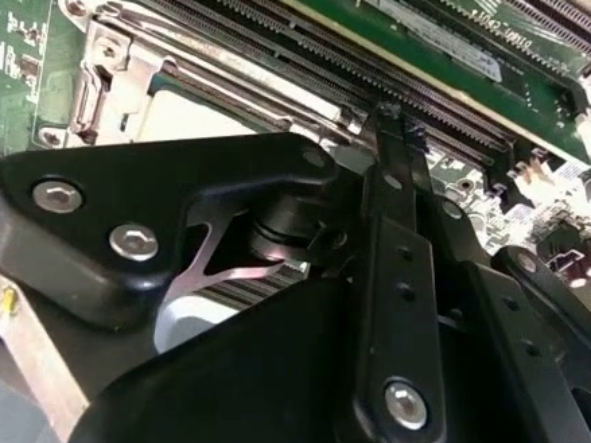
Q1. Looking at this photo, what's the depth of the point at (506, 294)?
Options: 21.1 centimetres | 13.8 centimetres | 32.2 centimetres | 9.0 centimetres
A1. 9.0 centimetres

Q2. How far does the camera sit from the point at (182, 156)?
Options: 5.9 centimetres | 9.5 centimetres
A2. 9.5 centimetres

Q3. Which one's nearer, the point at (268, 208) or the point at (321, 322)?
Options: the point at (321, 322) | the point at (268, 208)
A3. the point at (321, 322)

Q4. Guess how far the point at (51, 350) is from the lens.
Options: 7.1 centimetres | 3.7 centimetres
A4. 7.1 centimetres

Q5. distance camera the point at (354, 294)
Options: 8.1 centimetres | 17.6 centimetres
A5. 8.1 centimetres

